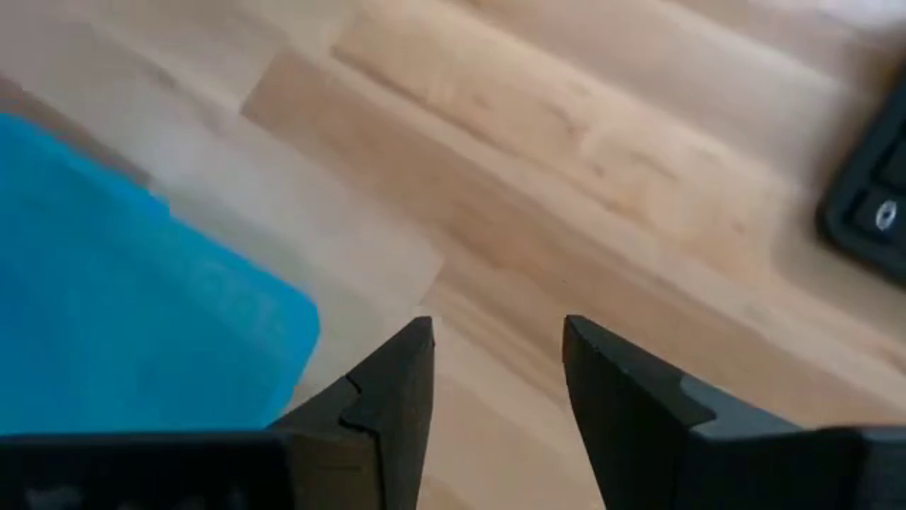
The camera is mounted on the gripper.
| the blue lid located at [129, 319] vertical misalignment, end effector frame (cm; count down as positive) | 3.8 |
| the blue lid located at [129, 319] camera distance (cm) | 19.7 |
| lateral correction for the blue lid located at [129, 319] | left |
